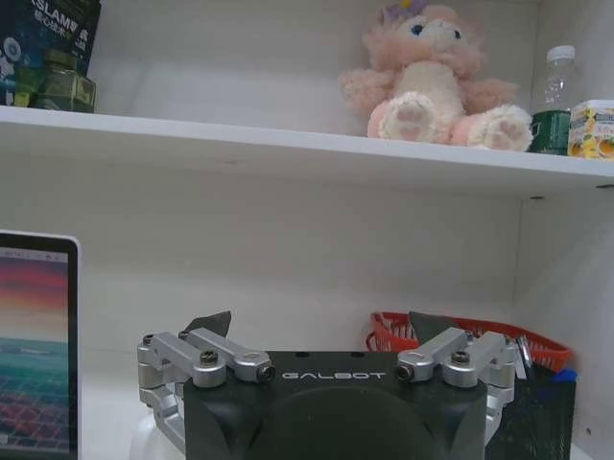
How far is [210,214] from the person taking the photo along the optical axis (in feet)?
2.13

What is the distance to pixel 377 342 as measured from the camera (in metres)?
0.55

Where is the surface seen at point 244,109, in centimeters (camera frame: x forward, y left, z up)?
(65.2, 10.1, 21.5)

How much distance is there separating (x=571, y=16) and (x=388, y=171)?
39.3cm

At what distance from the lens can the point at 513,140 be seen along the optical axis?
0.43 meters

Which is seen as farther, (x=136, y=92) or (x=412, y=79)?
(x=136, y=92)

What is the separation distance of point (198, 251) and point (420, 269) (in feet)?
1.26

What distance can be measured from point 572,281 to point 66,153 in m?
0.78

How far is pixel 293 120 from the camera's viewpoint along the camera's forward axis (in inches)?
25.57

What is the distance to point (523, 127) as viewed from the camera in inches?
16.94

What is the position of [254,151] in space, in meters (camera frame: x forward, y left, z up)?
(0.451, 0.057, 0.098)

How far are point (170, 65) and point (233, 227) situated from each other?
12.10 inches

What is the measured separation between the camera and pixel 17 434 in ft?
1.03

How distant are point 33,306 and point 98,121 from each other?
21.7cm

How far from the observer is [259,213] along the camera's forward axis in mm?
649

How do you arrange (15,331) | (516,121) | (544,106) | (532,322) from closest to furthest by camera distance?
(15,331), (516,121), (544,106), (532,322)

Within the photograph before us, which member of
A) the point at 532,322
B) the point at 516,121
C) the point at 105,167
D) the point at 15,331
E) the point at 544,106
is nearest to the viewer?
the point at 15,331

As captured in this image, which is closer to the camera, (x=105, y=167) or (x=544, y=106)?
(x=544, y=106)

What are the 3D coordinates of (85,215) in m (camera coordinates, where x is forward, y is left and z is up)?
(0.654, 0.380, 0.031)

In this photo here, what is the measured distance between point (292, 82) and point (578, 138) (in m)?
0.43

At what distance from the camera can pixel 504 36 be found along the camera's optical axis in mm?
650

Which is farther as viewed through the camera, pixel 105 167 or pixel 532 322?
pixel 105 167

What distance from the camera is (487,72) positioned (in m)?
0.65
